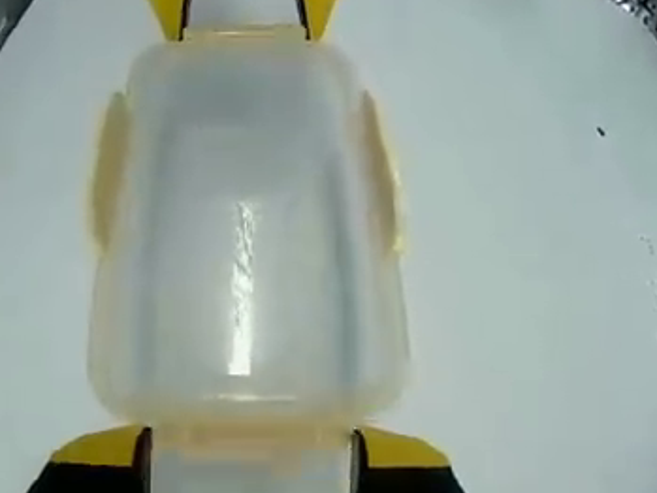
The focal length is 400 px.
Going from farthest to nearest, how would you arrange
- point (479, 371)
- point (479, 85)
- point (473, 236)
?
point (479, 85), point (473, 236), point (479, 371)

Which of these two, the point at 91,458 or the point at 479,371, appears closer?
the point at 91,458

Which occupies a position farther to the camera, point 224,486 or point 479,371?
point 479,371

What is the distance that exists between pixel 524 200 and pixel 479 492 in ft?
0.641

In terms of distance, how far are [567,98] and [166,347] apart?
1.380ft

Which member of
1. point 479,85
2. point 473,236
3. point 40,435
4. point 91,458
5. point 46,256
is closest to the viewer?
point 91,458

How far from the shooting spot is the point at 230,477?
0.164m

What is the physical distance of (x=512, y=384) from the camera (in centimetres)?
21.3

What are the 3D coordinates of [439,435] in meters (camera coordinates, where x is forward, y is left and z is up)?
(0.193, -0.065, -0.101)

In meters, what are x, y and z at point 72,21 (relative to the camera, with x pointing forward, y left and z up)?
(0.254, 0.215, 0.203)

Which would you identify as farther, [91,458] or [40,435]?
[40,435]

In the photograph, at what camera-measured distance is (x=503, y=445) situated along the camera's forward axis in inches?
7.80

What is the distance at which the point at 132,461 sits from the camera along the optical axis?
7.6 centimetres

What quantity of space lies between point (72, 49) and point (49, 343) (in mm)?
234

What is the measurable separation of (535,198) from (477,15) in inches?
9.08

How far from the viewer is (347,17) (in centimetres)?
30.8

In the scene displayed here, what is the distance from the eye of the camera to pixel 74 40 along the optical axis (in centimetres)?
24.5

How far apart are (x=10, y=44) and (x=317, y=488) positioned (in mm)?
412

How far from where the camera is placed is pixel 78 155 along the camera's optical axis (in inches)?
8.20

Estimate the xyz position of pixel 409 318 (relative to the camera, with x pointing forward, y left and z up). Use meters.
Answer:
(0.214, -0.046, -0.039)

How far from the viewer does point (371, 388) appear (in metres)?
0.188

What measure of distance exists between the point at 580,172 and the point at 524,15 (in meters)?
0.243

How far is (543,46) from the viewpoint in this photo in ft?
1.228
